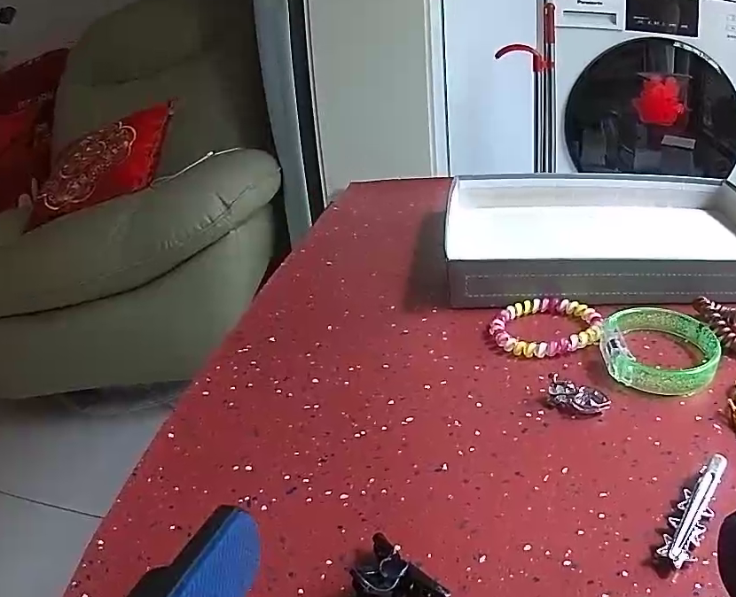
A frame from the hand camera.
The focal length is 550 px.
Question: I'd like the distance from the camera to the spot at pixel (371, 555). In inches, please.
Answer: About 8.2 inches

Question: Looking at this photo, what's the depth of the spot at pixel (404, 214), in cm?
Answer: About 56.3 centimeters

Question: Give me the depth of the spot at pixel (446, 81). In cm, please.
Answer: About 136.5 centimeters

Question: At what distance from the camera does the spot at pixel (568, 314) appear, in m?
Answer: About 0.345 meters

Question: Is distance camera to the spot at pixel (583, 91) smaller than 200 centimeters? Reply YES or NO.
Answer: YES

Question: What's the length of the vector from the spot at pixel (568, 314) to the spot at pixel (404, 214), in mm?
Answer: About 257 millimeters

